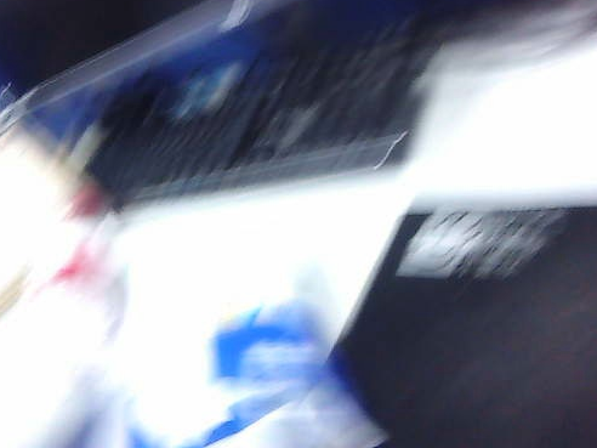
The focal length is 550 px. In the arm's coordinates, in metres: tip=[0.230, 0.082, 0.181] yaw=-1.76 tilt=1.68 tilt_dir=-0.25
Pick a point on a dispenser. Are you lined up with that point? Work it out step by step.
Dispenser: pixel (265, 363)
Spot straight below the gripper: below the image
Gap right in the image ≈ -0.043 m
Gap up in the image ≈ 0.119 m
Image right, in the arm's axes = (cos(yaw), sin(yaw)) = (cos(-1.76), sin(-1.76)) = (-0.188, -0.982)
Image up, in the arm's axes = (-sin(yaw), cos(yaw)) = (0.982, -0.188)
Move = gap right × image right + gap up × image up = -0.043 × (-0.188, -0.982) + 0.119 × (0.982, -0.188) = (0.125, 0.020) m
New position = tip + move = (0.230, 0.082) + (0.125, 0.020) = (0.355, 0.102) m
Length of the move = √(0.125² + 0.020²) = 0.127 m
Lined up (within 0.02 m)? 0.127 ≥ 0.02, so no
